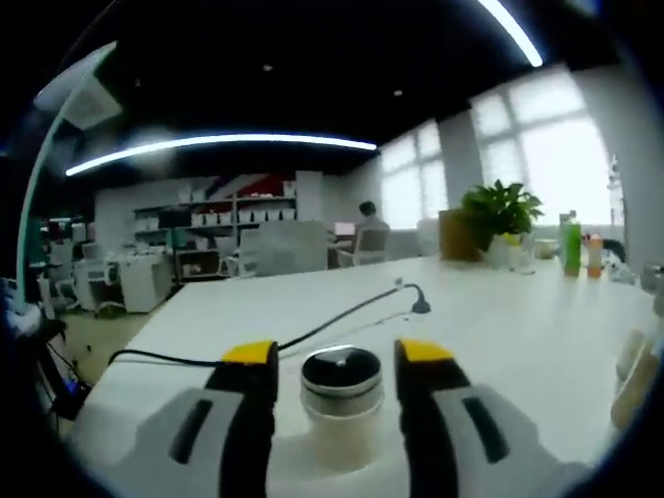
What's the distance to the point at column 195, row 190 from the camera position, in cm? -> ~416 cm.
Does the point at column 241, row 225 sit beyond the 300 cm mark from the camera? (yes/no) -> Yes.
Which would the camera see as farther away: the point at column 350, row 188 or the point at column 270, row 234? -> The point at column 350, row 188.
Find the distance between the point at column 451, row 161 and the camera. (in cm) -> ~265 cm.
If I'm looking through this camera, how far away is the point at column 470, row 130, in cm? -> ~222 cm.
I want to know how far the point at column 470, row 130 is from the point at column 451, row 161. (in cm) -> ~57 cm.
